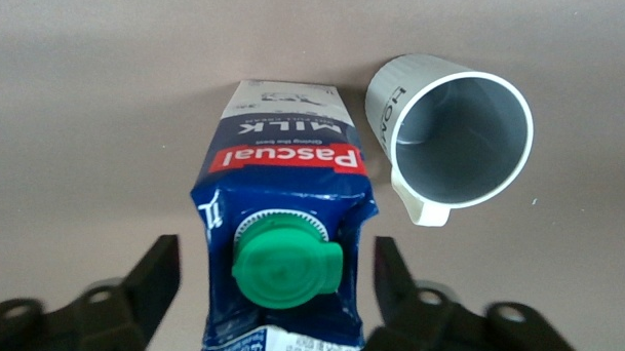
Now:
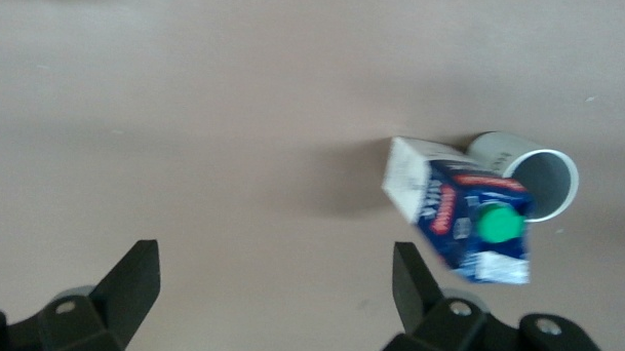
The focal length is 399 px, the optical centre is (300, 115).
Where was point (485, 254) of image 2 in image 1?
[267, 331]
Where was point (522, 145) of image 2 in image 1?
[433, 72]
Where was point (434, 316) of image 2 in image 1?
on the gripper
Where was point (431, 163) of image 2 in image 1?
[221, 123]
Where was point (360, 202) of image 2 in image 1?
hidden
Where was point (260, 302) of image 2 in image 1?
hidden
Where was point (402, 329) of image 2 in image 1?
on the gripper
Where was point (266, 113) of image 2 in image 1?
[19, 65]
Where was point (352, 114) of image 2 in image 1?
[159, 51]
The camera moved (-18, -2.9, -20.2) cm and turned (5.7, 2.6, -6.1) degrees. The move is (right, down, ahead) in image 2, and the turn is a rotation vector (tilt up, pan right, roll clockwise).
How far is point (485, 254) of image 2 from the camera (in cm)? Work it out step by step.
Match in image 1: (267, 331)
Lens distortion: small
Without the rotation = (267, 331) rotated by (-5.7, -2.6, 6.1) degrees = (219, 381)
Parallax in x = 219 − 485 = -266 px
Pixels from centre = 219 − 300 = -81 px
Depth = (focal length × move right − pixels from centre × move ahead) ÷ parallax = (399 × (-18) − (-81) × (-20.2)) ÷ (-266) = (-7182 − 1636.2) ÷ (-266) = -8818.2 ÷ (-266) = 33.2 cm
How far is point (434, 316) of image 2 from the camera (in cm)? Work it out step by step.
Match in image 1: it moves with the camera, so can't triangulate
Depth by eye ≈ 10.2 cm
